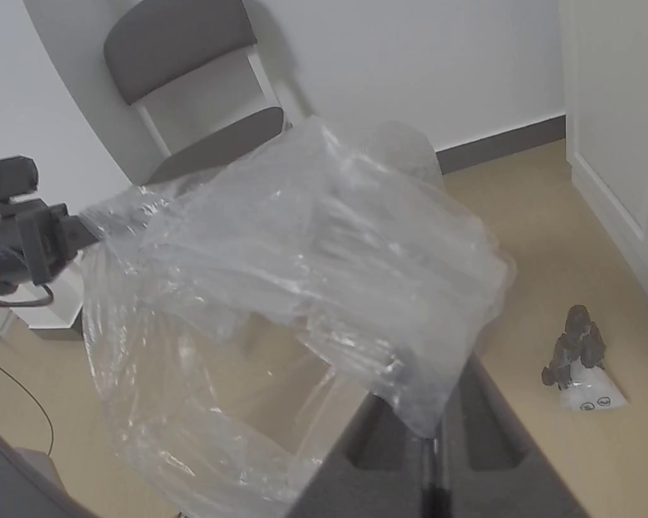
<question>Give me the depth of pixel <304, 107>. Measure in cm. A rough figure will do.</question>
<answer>The depth is 88 cm.</answer>
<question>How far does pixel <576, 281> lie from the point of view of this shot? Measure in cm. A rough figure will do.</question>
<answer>It's about 58 cm away.</answer>
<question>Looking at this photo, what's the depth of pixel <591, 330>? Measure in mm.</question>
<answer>It's roughly 392 mm from the lens.</answer>
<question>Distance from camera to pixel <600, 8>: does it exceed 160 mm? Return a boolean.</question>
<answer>true</answer>
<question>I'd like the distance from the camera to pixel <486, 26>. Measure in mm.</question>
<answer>Approximately 609 mm.</answer>
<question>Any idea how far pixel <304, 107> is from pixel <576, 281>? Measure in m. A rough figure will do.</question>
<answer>0.84 m or so.</answer>
